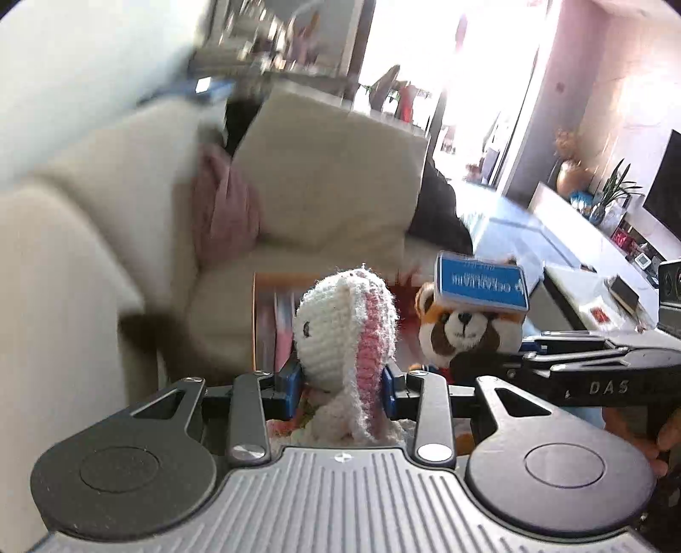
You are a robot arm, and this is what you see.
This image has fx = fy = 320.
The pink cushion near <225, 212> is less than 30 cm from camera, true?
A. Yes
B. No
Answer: B.
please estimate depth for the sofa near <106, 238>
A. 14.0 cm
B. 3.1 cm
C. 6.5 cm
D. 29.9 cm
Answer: D.
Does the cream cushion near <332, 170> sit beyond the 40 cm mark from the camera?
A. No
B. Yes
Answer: B.
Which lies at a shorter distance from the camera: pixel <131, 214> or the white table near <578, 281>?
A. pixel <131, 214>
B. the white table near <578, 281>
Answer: A.
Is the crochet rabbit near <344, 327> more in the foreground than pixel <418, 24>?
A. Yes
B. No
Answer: A.
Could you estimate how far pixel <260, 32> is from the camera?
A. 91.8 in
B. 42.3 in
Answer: B.
